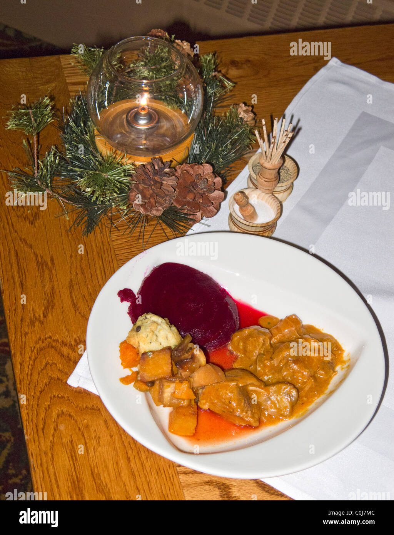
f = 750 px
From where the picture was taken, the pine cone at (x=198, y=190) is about 80.8 cm away.
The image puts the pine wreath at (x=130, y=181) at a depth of 81.9 cm.
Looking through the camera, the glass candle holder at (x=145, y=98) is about 82.8 cm away.
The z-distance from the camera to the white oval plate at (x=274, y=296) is 79.7 cm.
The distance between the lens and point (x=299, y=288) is 78.7 cm.
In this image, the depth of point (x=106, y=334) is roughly 74.6 cm.
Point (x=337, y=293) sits 77.5 cm from the camera.
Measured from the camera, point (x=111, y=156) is 83.2 cm away.
